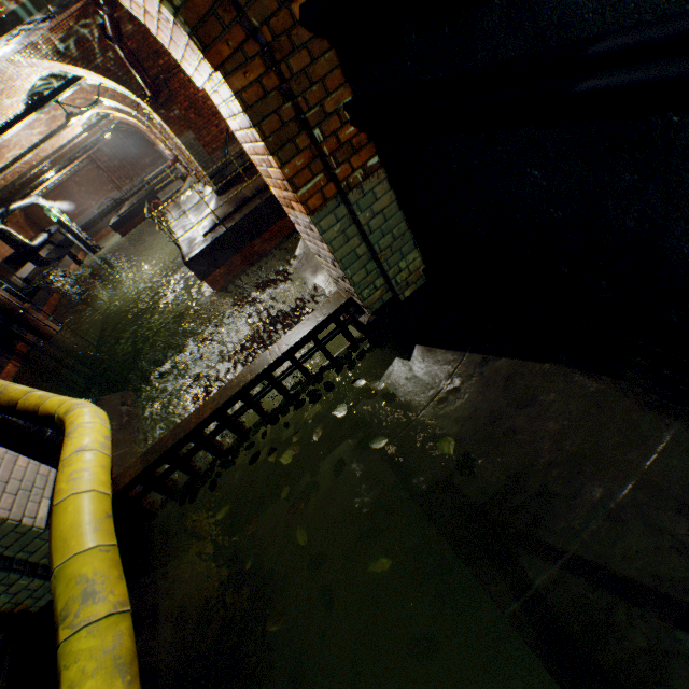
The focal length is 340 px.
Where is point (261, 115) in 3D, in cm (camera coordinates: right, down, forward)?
(-53, -146, 220)

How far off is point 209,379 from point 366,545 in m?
3.96

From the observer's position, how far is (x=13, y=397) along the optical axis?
4.55 metres

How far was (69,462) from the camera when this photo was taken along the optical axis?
308cm

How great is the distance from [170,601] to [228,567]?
1.62 ft

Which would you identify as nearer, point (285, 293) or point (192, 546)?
point (192, 546)

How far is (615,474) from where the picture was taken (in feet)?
6.07

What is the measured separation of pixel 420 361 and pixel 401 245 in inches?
40.1

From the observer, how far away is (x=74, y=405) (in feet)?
13.3

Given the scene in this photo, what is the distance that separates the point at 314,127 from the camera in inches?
87.8

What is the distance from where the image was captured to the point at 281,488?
127 inches

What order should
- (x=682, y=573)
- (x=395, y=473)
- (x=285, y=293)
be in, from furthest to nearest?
(x=285, y=293)
(x=395, y=473)
(x=682, y=573)

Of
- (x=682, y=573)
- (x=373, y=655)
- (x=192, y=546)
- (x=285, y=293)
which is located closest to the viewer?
(x=682, y=573)

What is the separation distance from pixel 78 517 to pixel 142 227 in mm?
33043

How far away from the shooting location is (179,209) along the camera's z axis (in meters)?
16.0

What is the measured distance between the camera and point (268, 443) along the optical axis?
12.1 feet

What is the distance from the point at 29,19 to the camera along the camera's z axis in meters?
4.79

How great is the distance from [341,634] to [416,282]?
107 inches

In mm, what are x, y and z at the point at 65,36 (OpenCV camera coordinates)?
(-5730, -6327, 7066)

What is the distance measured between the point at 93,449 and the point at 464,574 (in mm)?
3327

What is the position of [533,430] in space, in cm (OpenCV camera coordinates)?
(122, 55, 222)

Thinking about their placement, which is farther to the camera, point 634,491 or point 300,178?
point 300,178
